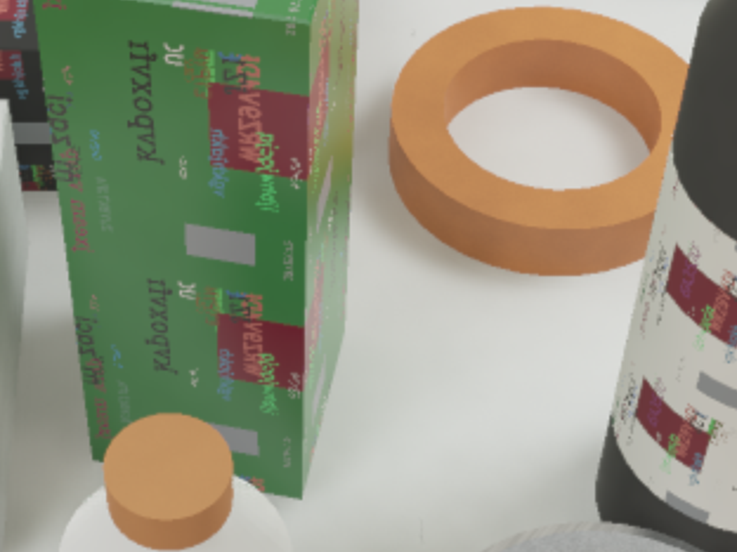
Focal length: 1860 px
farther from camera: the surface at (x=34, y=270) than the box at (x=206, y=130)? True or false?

true

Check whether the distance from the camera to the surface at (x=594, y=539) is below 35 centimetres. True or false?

false

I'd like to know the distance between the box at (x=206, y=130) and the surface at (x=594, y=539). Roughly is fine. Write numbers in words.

seventeen centimetres

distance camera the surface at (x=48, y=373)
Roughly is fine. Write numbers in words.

sixty-one centimetres

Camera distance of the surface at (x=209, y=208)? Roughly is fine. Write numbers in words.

forty-nine centimetres

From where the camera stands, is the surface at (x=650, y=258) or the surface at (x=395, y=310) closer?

the surface at (x=650, y=258)

